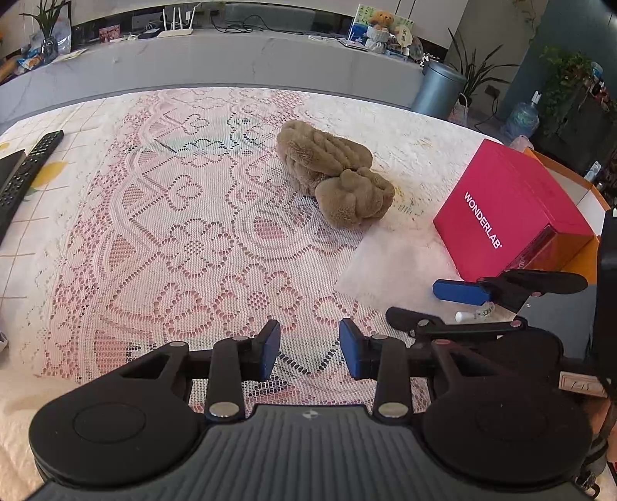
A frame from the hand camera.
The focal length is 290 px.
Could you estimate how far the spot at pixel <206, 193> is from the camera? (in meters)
0.27 meters
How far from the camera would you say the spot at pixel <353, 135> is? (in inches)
15 inches
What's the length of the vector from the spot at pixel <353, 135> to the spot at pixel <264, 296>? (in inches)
11 inches
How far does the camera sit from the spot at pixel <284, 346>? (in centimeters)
19 centimeters
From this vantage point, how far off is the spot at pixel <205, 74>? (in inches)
51 inches
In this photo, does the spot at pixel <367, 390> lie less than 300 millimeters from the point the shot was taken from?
Yes
